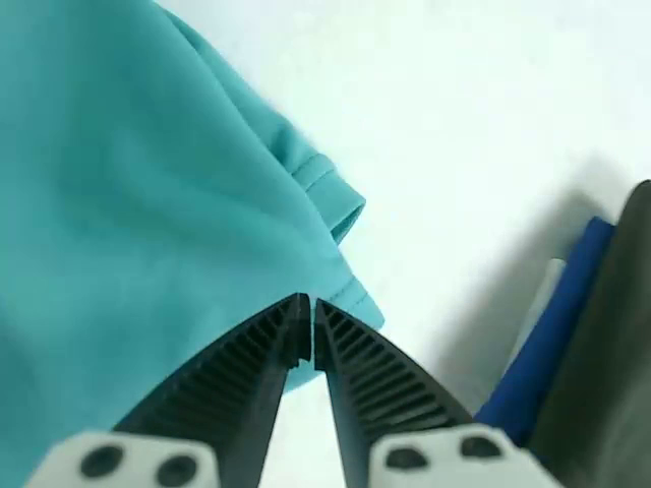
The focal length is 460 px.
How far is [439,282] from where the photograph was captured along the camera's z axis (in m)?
0.20

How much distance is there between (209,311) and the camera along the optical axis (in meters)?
0.17

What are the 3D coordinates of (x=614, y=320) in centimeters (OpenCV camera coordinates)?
(10.0, 2.7, 16.5)

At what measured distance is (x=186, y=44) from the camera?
0.16 m

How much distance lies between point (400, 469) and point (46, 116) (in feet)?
0.55

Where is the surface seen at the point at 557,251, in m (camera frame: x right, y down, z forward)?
(0.102, 0.003, 0.212)

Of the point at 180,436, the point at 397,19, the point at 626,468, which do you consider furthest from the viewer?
the point at 397,19

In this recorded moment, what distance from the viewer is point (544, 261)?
0.21 m

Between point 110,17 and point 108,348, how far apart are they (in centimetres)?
11.8

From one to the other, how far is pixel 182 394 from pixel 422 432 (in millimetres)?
47

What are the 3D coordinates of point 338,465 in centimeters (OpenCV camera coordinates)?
(0.1, 9.2, 19.1)

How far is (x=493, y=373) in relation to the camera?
0.671 ft

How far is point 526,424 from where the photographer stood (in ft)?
0.55

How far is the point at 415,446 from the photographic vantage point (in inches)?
2.96

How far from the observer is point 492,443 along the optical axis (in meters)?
0.08

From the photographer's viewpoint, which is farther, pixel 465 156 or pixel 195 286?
pixel 465 156

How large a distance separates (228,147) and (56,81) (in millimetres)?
66

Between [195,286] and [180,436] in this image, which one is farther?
[195,286]

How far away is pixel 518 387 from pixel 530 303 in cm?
4.7

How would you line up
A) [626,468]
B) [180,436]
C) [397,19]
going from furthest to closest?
[397,19], [626,468], [180,436]

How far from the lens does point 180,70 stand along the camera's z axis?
0.16 meters

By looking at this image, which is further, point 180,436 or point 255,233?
point 255,233

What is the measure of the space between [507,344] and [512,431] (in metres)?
0.05
